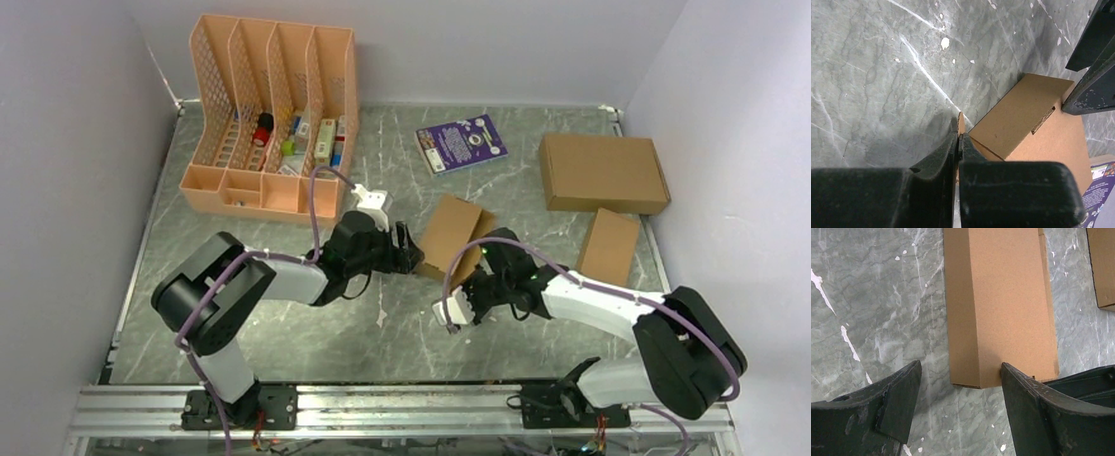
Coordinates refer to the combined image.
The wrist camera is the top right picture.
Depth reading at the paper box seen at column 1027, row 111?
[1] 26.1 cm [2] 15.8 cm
[2]
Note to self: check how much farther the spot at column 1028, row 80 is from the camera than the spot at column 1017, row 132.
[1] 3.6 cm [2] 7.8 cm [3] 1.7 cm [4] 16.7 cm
[1]
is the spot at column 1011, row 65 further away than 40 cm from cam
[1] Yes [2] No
[2]
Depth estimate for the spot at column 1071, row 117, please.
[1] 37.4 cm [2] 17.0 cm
[2]
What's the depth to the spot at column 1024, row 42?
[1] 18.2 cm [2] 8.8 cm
[1]
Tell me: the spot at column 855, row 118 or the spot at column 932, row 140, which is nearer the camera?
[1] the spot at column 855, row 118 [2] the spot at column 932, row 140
[1]
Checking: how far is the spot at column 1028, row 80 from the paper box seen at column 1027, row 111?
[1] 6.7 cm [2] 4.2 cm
[2]
